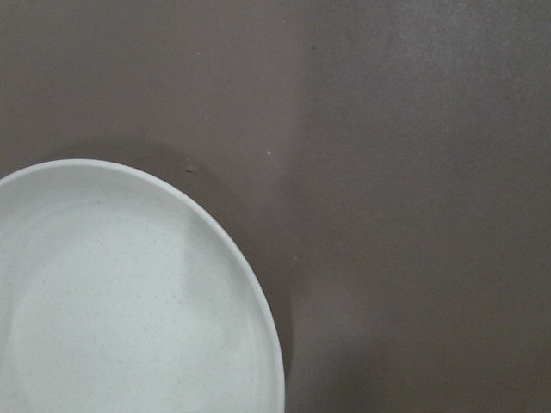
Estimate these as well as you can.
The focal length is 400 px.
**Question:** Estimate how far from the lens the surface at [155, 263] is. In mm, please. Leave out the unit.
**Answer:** 204

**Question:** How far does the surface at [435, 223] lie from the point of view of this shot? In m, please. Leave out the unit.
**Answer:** 0.178

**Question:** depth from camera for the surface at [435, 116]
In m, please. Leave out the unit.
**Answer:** 0.177

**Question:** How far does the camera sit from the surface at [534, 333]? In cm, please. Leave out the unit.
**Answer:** 17.0

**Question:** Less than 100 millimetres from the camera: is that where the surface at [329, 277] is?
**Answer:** no

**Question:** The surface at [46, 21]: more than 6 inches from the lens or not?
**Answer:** yes

